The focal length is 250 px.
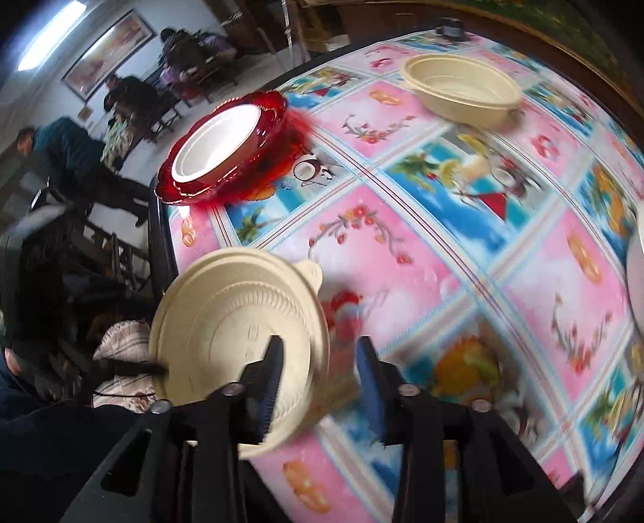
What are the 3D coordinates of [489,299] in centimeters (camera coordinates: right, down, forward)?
(12.5, 1.6, 14.8)

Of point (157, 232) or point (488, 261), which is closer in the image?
point (488, 261)

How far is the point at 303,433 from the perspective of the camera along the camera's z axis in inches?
6.24

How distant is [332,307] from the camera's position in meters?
0.187

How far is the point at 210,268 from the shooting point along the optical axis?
0.526 feet

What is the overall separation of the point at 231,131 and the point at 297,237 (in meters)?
0.192

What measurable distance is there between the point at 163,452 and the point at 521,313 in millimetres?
214

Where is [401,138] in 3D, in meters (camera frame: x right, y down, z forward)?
(0.088, -0.147, 0.220)

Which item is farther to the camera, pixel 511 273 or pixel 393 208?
pixel 393 208

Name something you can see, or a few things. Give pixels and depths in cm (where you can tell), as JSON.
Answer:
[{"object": "white bowl", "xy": [217, 145], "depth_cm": 28.1}, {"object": "beige bowl", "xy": [462, 93]}]

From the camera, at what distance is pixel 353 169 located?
22.4 centimetres

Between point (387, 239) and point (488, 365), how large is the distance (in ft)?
0.408

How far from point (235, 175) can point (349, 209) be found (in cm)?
12.2

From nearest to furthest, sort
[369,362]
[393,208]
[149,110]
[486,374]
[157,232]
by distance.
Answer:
1. [369,362]
2. [486,374]
3. [393,208]
4. [157,232]
5. [149,110]

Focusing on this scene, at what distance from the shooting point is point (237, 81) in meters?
2.334

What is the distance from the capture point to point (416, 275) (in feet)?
0.567

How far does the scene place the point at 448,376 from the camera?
14.3cm

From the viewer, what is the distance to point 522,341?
12.9cm
